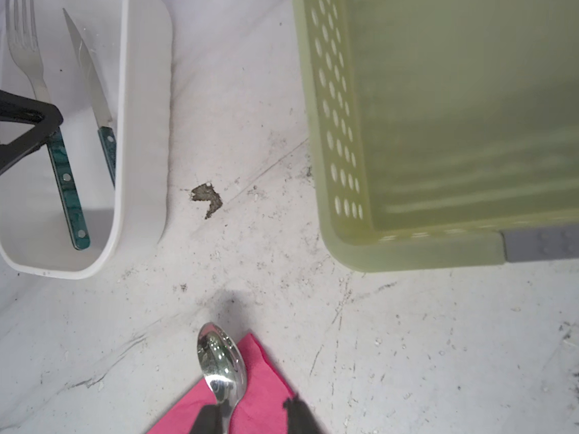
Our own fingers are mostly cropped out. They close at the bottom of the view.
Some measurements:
Is the spoon within 4 cm of the gripper's line of approach? no
Along the hand's own axes, what displacement gets it to the knife? I need it in cm. left by 15.0 cm, up by 5.0 cm and forward by 30.3 cm
How far does the fork sit to either side of the jaws? I need it in cm. left by 20.8 cm
Along the approach vector, what's the offset from the TCP to the green perforated basket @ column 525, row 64? I need it in cm. 13.8 cm
